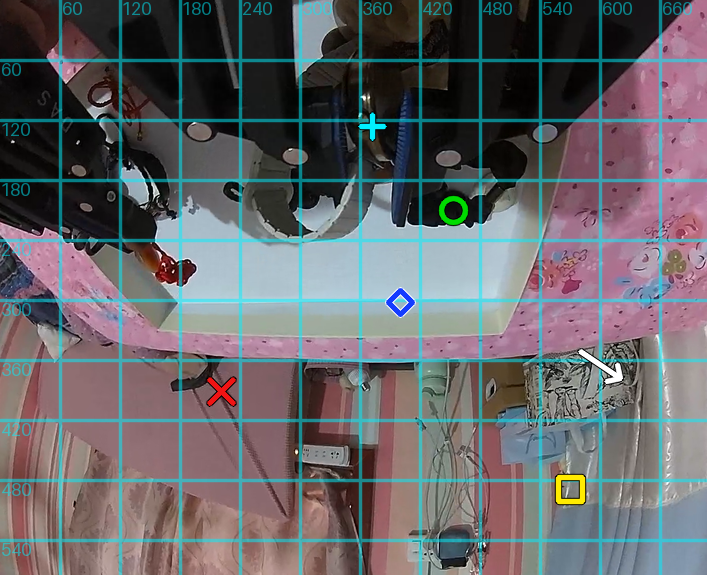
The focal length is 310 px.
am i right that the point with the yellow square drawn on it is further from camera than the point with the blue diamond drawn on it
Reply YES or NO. YES
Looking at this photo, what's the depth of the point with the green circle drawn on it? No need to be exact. It's about 16 cm away.
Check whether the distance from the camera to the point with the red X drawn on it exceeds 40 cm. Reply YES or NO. YES
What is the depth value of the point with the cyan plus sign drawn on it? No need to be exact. Looks like 8 cm.
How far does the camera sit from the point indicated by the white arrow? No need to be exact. It's about 40 cm away.
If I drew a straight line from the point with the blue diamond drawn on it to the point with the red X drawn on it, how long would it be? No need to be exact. ~87 cm
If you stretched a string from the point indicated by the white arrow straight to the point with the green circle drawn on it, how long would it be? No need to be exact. 54 cm
